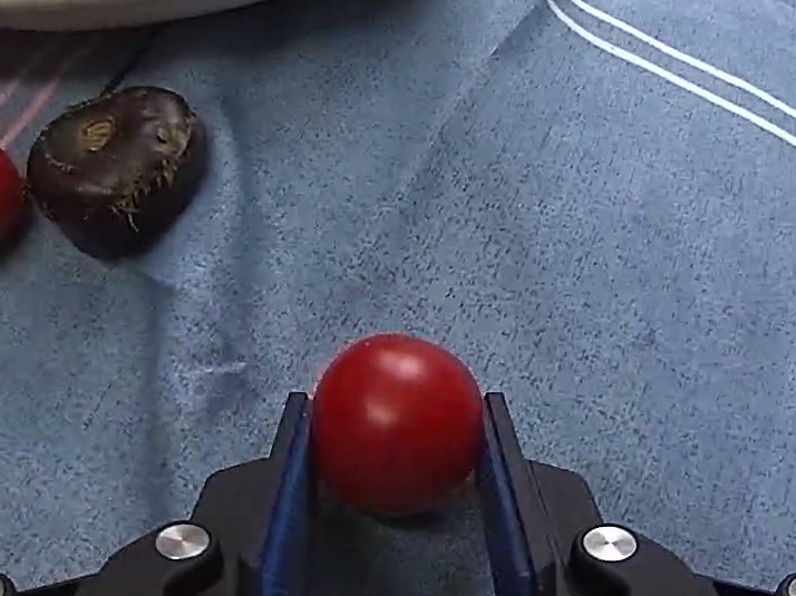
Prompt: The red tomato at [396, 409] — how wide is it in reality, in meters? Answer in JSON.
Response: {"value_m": 0.028}

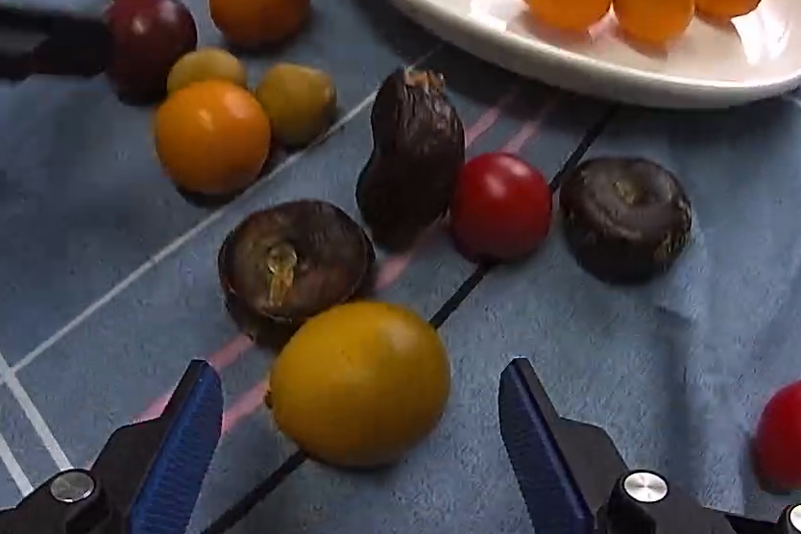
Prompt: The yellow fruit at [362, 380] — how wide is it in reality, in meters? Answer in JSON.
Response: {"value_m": 0.036}

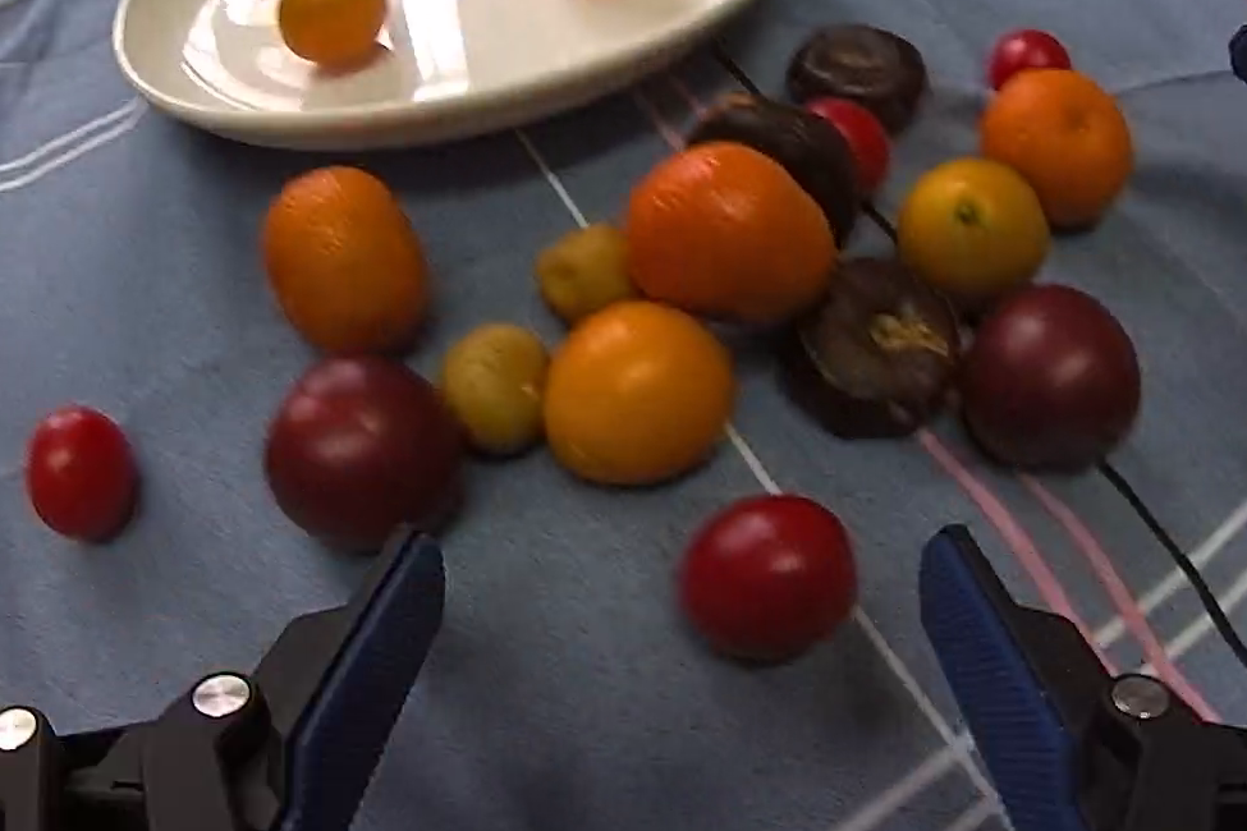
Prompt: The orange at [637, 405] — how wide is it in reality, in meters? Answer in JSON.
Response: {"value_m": 0.036}

